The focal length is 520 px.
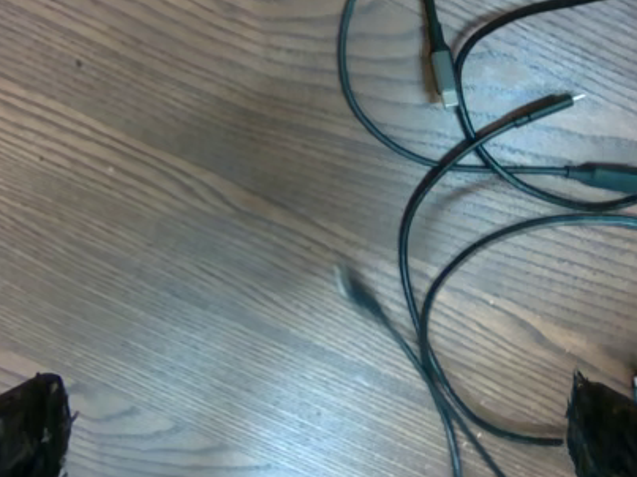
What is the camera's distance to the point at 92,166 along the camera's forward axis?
29.7cm

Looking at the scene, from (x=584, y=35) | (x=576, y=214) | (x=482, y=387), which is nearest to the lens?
(x=584, y=35)

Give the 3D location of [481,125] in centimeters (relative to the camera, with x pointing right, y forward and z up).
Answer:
(8.8, 27.4, 6.1)

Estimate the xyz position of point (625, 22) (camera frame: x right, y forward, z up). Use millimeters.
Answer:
(157, 256, 111)

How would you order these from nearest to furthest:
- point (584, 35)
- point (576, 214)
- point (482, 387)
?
1. point (584, 35)
2. point (576, 214)
3. point (482, 387)

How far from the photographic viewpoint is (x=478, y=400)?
1.027 feet

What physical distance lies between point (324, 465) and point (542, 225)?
20.1cm

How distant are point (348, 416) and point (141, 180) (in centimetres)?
19.0

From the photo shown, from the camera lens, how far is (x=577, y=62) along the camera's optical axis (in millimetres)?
262

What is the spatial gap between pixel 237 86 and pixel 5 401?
22.7cm

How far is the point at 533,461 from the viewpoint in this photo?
12.61 inches

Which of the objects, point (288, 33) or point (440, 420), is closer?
point (288, 33)

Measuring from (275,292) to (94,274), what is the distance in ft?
0.366

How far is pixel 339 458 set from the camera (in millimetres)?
330

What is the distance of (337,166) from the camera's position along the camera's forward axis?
285 mm

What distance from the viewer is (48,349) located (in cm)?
32.8

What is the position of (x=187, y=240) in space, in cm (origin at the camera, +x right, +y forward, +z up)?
(-7.7, 30.3, -0.1)

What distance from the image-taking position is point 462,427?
318mm

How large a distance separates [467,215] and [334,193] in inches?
2.96

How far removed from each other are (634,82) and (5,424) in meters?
0.302

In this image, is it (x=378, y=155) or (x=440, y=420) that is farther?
(x=440, y=420)

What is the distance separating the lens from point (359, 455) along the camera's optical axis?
0.329m

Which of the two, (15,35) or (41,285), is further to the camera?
(41,285)
